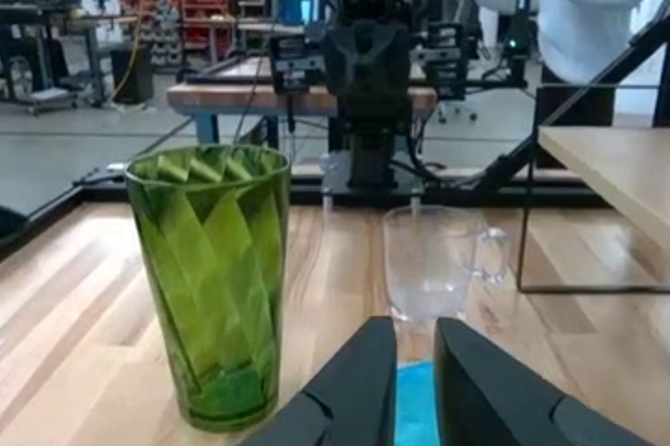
- If I add a logo on one half, which half keeps it off the green tumbler, left or right?
= right
- A hand reaching in from which edge of the photo is less likely to knock the green tumbler, left or right?
= right
